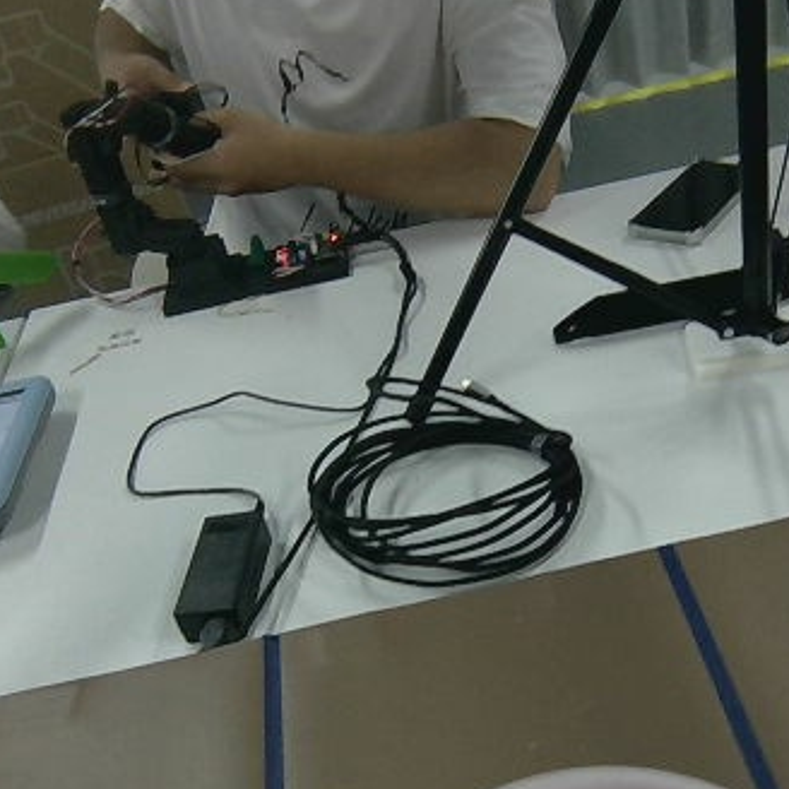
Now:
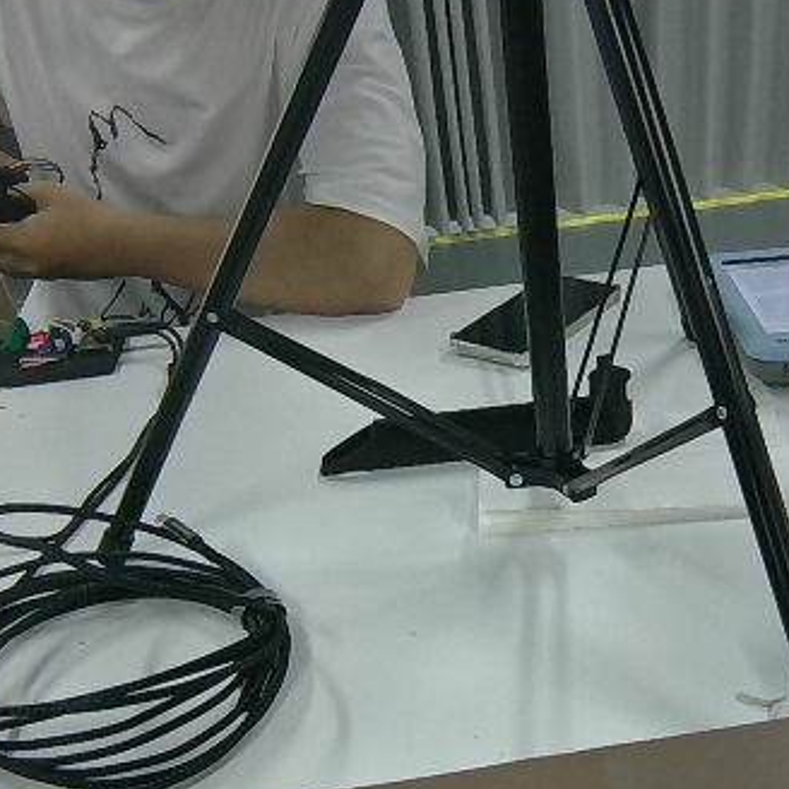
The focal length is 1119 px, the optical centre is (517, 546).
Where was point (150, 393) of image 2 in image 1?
[389, 289]
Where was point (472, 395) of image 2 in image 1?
[661, 271]
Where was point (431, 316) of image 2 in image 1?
[595, 208]
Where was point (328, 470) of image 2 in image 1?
[561, 339]
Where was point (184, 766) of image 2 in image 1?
[529, 554]
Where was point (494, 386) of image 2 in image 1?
[674, 261]
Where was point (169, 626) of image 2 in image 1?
[480, 463]
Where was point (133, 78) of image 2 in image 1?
[319, 26]
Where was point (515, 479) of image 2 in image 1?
[728, 332]
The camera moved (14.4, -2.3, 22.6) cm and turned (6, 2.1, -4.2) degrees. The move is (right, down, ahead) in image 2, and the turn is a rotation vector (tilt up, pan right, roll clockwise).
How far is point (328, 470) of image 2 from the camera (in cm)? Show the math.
In image 1: (561, 339)
Lens distortion: small
With the camera's turn undone = (561, 339) rotated by (-6, -2.1, 4.2) degrees = (530, 461)
Parallax in x = 530 - 328 = 202 px
Pixels from centre = 530 - 517 = 13 px
Depth = (focal length * move right - pixels from centre * move ahead) / parallax = (1119 * 14.4 - 13 * 22.6) / 202 = (16113.6 - 293.8) / 202 = 15819.8 / 202 = 78.3 cm
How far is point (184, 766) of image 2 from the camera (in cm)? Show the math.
In image 1: (529, 554)
Lens distortion: small
With the camera's turn undone = (529, 554) rotated by (-6, -2.1, 4.2) degrees = (483, 671)
Parallax in x = 483 - 184 = 299 px
Pixels from centre = 483 - 517 = -34 px
Depth = (focal length * move right - pixels from centre * move ahead) / parallax = (1119 * 14.4 - (-34) * 22.6) / 299 = (16113.6 - (-768.4)) / 299 = 16882 / 299 = 56.5 cm
